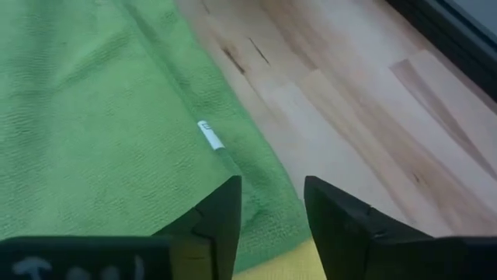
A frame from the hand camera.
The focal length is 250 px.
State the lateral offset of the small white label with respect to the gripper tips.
Something like 32 millimetres to the left.
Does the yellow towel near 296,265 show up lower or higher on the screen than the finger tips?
In the photo, the yellow towel near 296,265 appears lower than the finger tips.
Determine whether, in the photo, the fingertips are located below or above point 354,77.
In the photo, the fingertips are below point 354,77.
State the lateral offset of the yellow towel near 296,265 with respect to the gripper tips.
Something like 13 millimetres to the right.
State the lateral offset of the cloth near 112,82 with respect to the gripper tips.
Something like 104 millimetres to the left.
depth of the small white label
The camera is 152 millimetres from the small white label.
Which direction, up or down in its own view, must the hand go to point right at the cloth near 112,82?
It has to go up to point at the cloth near 112,82.
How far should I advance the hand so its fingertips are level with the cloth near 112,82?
It's 78 millimetres.
